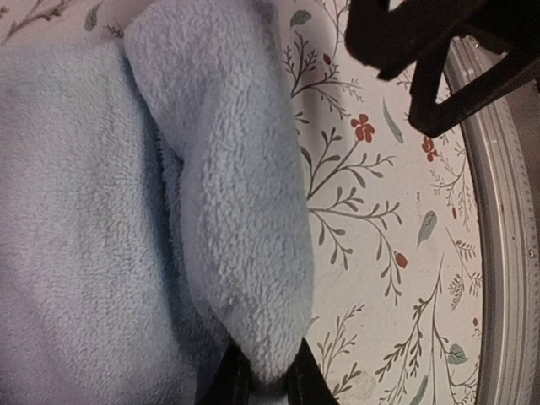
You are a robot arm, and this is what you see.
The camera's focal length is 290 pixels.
fingertip-to-thick lip seen at <237, 212> lateral offset: Left: 0.8 centimetres
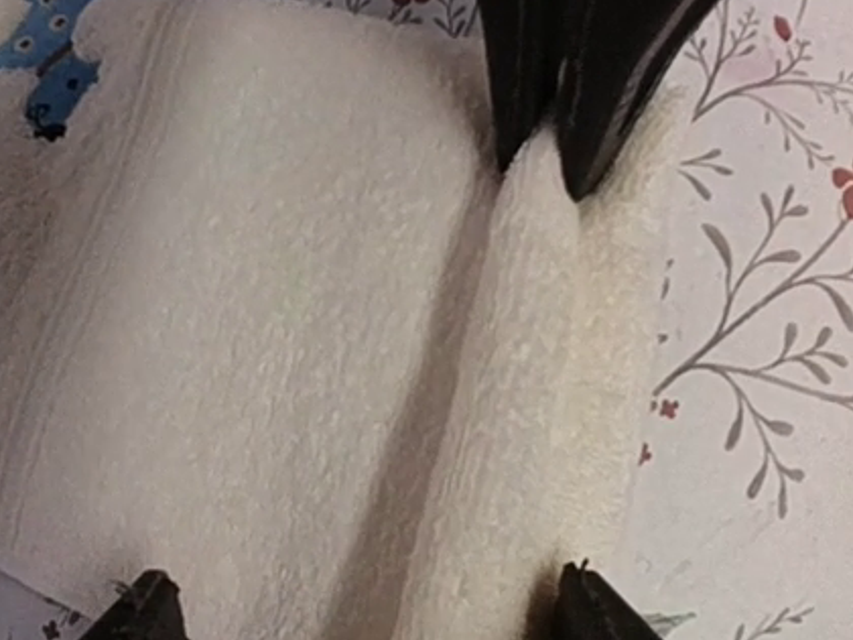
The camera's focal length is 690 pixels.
fingertip-to-small blue tag seen at <49, 53> lateral offset: Left: 7.6 centimetres
